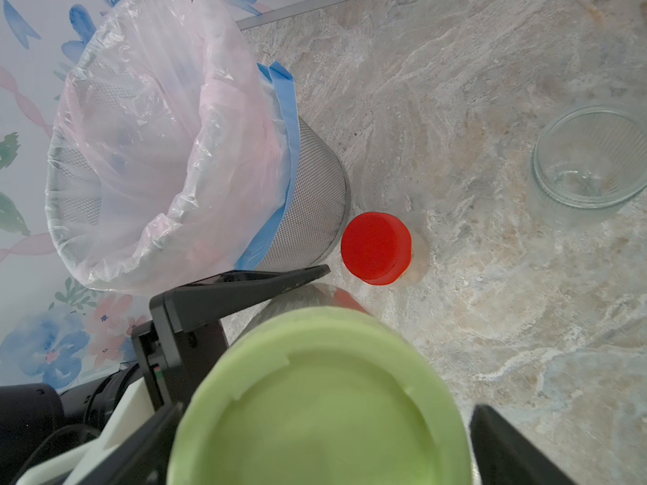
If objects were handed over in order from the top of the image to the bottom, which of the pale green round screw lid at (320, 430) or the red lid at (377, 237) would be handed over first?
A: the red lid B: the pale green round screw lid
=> A
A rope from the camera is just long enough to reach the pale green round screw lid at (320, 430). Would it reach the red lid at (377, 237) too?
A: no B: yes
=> A
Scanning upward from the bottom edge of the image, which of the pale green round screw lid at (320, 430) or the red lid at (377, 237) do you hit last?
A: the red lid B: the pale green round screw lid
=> A
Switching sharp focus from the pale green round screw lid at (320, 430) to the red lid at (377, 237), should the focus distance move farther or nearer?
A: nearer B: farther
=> B
